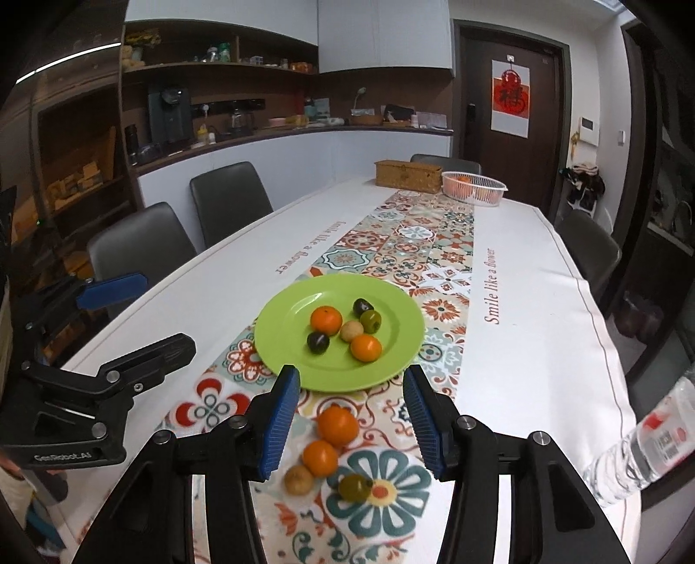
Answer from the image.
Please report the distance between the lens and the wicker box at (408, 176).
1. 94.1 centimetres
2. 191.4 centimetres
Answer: 1
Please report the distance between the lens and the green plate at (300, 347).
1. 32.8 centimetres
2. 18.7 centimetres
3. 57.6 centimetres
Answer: 1
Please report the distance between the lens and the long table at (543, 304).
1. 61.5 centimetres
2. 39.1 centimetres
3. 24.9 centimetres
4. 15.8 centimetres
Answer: 2
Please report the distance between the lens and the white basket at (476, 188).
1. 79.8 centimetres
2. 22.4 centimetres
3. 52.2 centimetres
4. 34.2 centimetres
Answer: 1
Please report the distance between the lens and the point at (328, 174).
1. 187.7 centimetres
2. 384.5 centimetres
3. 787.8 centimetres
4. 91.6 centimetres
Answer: 1
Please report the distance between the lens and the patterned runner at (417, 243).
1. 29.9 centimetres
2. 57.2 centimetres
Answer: 2
